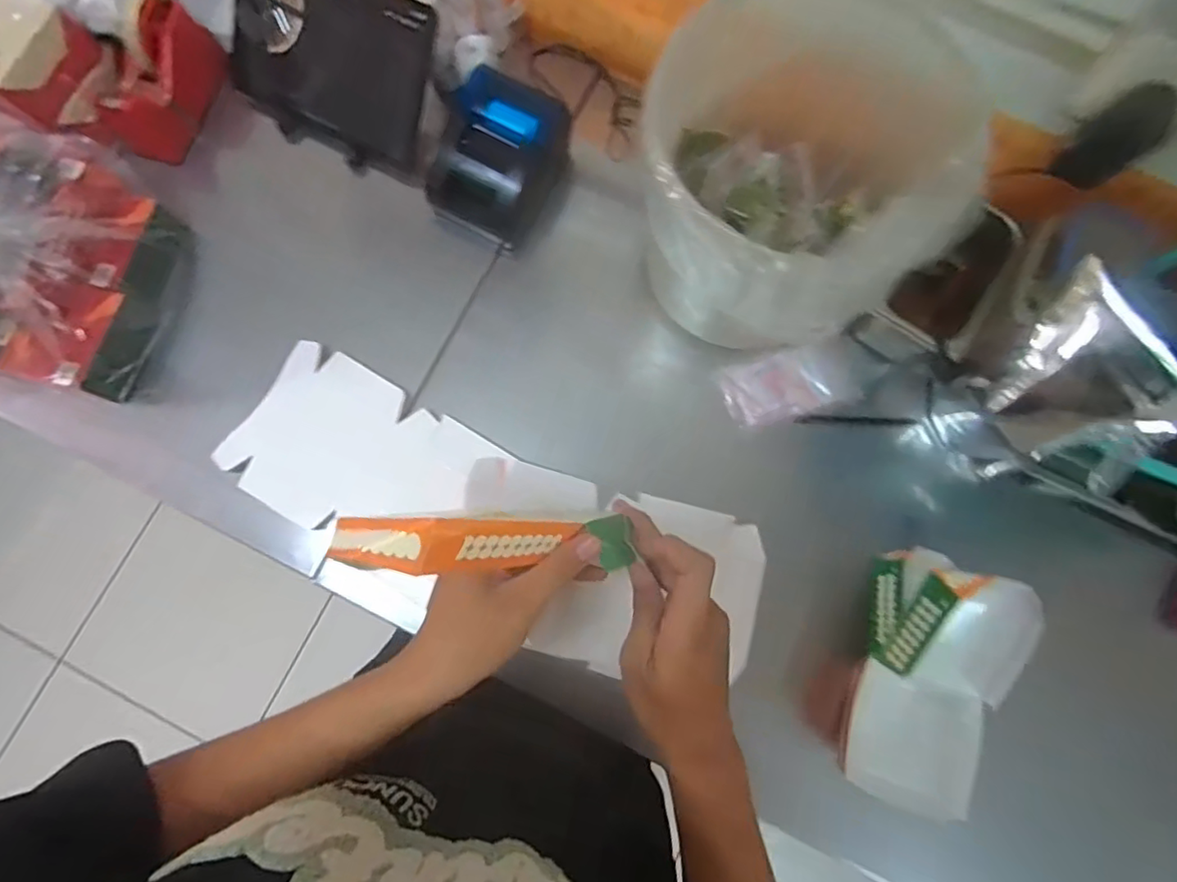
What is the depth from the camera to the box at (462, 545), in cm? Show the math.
Edge pixels: (329, 547), (633, 543)
Actual size parallel to the image plane ≈ 17.0 cm
Size in pixels = √((633 − 329)² + (547 − 543)²) = 304 px
Focal length ≈ 590 px
Depth = focal length × actual size / size in pixels = 590 × 17.0 / 304 = 33.0 cm
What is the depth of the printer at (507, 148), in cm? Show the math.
Edge pixels: (535, 87), (470, 229)
Actual size parallel to the image plane ≈ 17.9 cm
Size in pixels = √((535 − 470)² + (229 − 87)²) = 156 px
Depth = focal length × actual size / size in pixels = 590 × 17.9 / 156 = 67.7 cm
